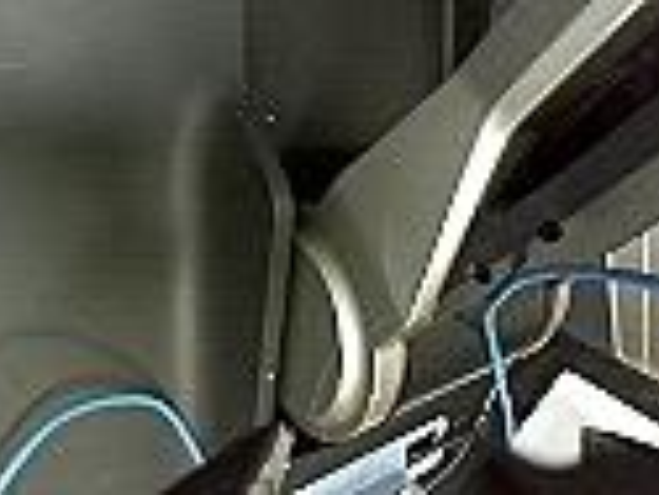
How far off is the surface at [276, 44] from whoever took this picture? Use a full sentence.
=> In camera coordinates, the surface at [276, 44] has a depth of 27 centimetres.
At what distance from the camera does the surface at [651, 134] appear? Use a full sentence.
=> The image puts the surface at [651, 134] at a depth of 14 centimetres.
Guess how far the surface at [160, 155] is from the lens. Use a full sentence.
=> The estimated depth of the surface at [160, 155] from the camera is 22 centimetres.
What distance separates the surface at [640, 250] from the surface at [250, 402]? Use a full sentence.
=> The distance from the surface at [640, 250] to the surface at [250, 402] is 151 centimetres.
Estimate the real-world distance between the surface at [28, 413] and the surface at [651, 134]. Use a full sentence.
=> The surface at [28, 413] and the surface at [651, 134] sit about 27 centimetres from each other.
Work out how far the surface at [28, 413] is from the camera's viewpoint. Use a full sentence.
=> Looking through the camera, the surface at [28, 413] is about 21 centimetres away.
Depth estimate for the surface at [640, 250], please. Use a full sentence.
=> By my estimate, the surface at [640, 250] is 140 centimetres from the camera.
